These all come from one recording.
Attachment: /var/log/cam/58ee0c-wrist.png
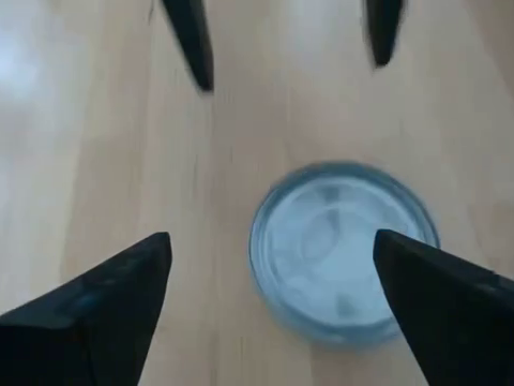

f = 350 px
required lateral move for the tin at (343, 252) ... Right.
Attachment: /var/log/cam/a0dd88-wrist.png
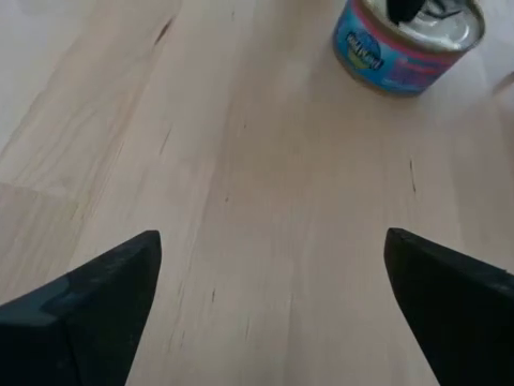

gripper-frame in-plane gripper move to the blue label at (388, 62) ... Right 84 mm, up 56 mm.
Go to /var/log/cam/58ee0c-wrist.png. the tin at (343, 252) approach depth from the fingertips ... 65 mm.
